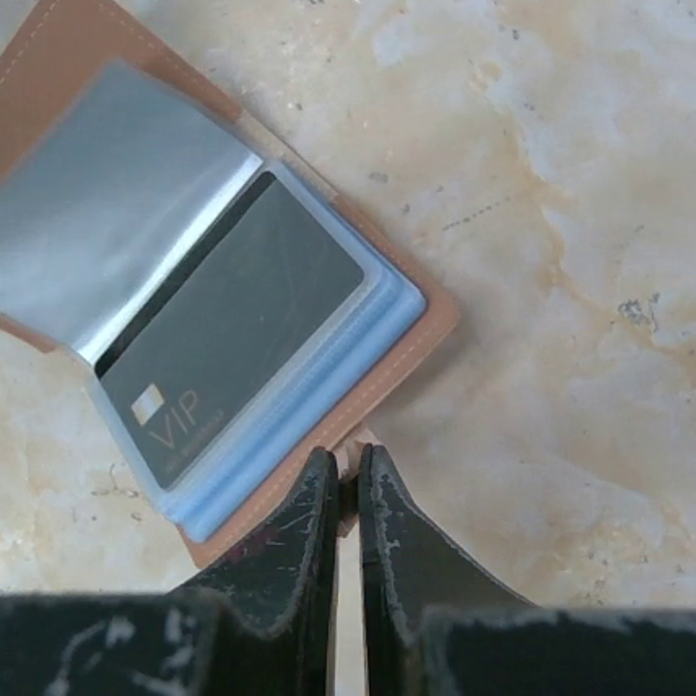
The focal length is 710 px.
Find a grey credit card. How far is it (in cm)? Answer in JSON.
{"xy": [254, 287], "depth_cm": 20.2}
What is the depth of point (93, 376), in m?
0.23
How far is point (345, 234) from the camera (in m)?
0.19
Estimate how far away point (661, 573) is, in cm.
20.4
